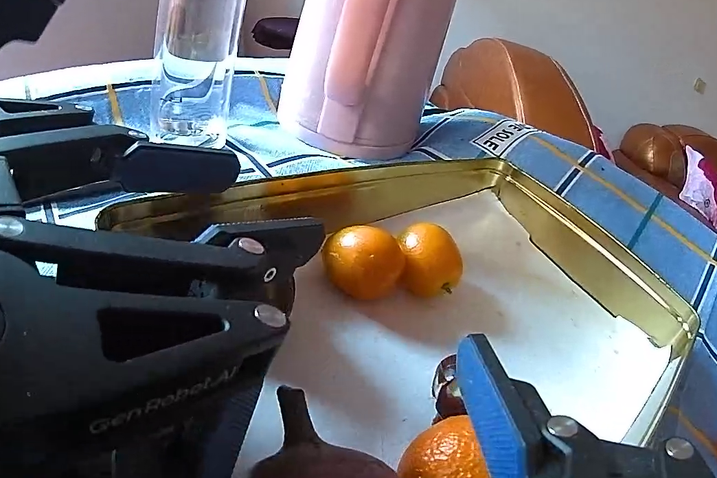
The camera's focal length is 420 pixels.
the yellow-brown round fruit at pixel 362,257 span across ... 39 millimetres.
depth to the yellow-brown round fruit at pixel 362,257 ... 198 millimetres.
